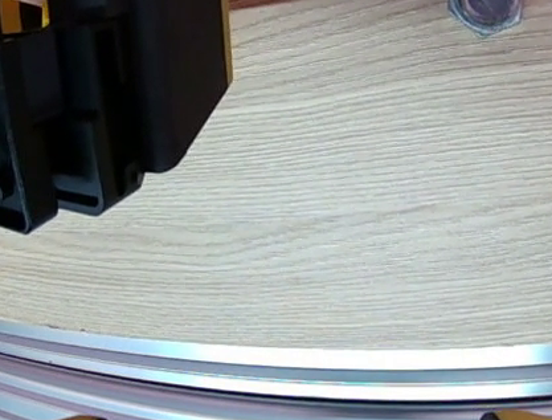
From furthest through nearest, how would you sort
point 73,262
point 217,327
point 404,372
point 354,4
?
point 73,262, point 217,327, point 404,372, point 354,4

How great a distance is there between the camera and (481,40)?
0.164 meters

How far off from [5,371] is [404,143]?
0.307 metres

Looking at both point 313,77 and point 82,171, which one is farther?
point 313,77

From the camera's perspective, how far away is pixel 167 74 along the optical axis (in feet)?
0.405

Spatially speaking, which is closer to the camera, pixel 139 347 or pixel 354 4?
pixel 354 4

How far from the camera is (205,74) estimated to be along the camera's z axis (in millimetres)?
140

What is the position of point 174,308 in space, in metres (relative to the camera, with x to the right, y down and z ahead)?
(-0.047, 0.045, 0.251)

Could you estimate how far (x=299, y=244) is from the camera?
0.215 m

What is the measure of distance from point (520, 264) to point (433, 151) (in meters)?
0.052

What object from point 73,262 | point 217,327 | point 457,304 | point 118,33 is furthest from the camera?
point 73,262

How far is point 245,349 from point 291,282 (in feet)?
0.146

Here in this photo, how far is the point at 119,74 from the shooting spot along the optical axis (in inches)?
4.68

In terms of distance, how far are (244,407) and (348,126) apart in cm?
14.9

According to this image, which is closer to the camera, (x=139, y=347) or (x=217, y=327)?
(x=217, y=327)

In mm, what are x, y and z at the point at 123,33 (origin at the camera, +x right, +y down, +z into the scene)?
(-34, -38, 116)

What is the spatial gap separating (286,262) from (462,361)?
8.1cm

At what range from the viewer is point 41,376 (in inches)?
12.77

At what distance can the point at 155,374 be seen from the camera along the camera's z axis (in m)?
0.278

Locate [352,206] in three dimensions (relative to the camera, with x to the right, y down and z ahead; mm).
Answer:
(28, -1, 201)

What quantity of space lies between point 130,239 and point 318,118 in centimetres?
10.6

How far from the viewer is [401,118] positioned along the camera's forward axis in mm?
183

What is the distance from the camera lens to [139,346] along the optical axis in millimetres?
271
